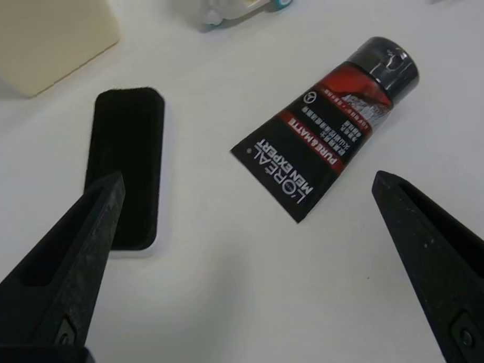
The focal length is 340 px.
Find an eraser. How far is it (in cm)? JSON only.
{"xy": [127, 163], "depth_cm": 24.6}
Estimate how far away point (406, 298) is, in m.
0.224
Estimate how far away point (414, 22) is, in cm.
28.2
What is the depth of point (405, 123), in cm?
25.7
